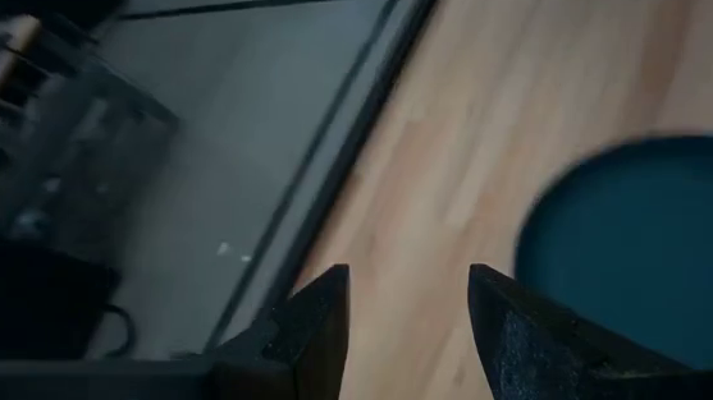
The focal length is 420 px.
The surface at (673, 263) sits 0.269 m from the camera.
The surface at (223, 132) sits 2.361 m from the camera.
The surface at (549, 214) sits 0.319 m from the camera.
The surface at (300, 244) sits 0.463 m from the camera.
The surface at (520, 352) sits 0.075 m from the camera.
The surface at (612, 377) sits 0.052 m from the camera.
